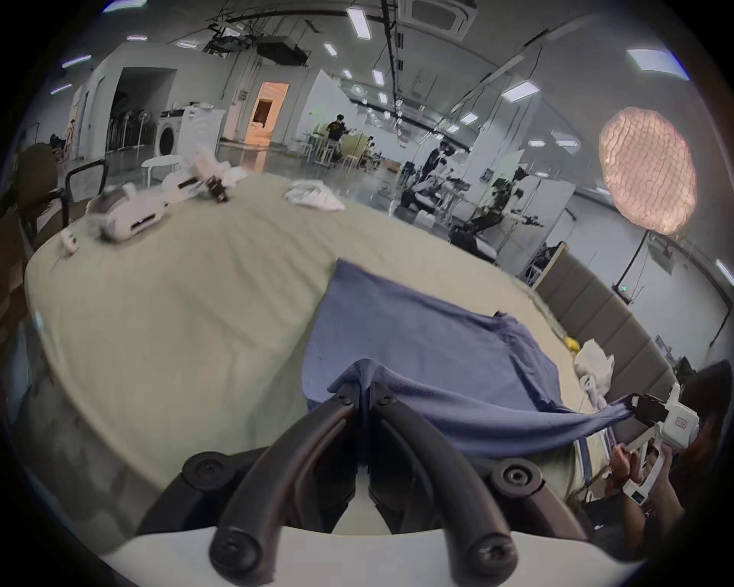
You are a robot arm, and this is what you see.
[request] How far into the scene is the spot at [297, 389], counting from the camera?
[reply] Along the camera's viewing axis, the spot at [297, 389] is 234 millimetres out.
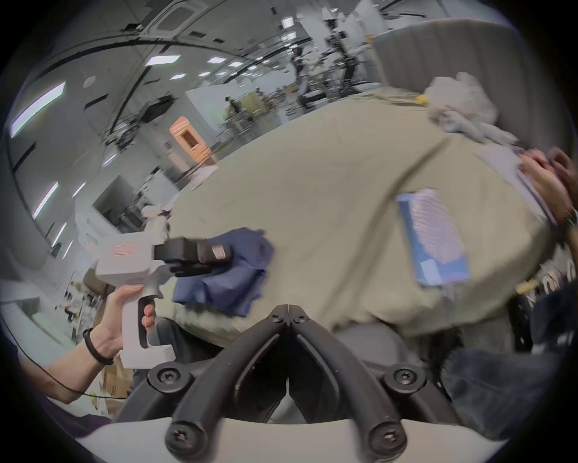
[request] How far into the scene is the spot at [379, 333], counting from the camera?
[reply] Along the camera's viewing axis, the spot at [379, 333] is 154 millimetres out.
